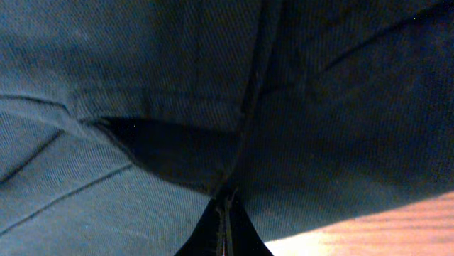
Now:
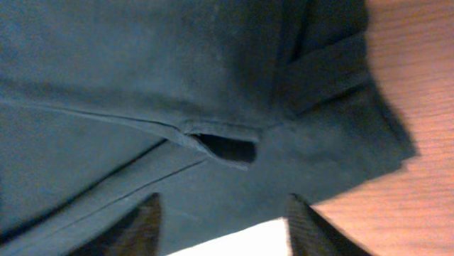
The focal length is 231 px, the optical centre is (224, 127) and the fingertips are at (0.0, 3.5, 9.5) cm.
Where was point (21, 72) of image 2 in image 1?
out of view
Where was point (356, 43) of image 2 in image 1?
out of view
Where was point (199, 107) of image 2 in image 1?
[101, 60]
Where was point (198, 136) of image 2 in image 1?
[106, 126]
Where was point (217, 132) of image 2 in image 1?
[147, 112]
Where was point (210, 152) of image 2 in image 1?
[131, 157]
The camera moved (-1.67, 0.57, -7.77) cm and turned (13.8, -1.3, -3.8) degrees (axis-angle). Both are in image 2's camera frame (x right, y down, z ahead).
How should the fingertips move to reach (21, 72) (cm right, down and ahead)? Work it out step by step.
In image 1: out of view, so can't triangulate
Estimated depth ≈ 16.2 cm
Right of the camera ≈ -14.4 cm
Down from the camera ≈ -3.8 cm
Offset = (right, down, depth) − fingertips = (-14.4, -3.8, 16.2) − (0.0, 3.5, 9.5) = (-14.4, -7.3, 6.7) cm
Would the fingertips close on that exact spot? no
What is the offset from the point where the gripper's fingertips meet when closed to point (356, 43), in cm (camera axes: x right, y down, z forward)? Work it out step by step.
In image 1: out of view, so can't triangulate
Estimated depth ≈ 13.4 cm
Right of the camera = (x − centre x) × depth ÷ focal length = (356 − 224) × 13.4 ÷ 231 = 7.7 cm
Down from the camera = (y − centre y) × depth ÷ focal length = (43 − 127) × 13.4 ÷ 231 = -4.9 cm
Offset = (right, down, depth) − fingertips = (7.7, -4.9, 13.4) − (0.0, 3.5, 9.5) = (7.7, -8.4, 3.9) cm
Would the fingertips close on that exact spot? no
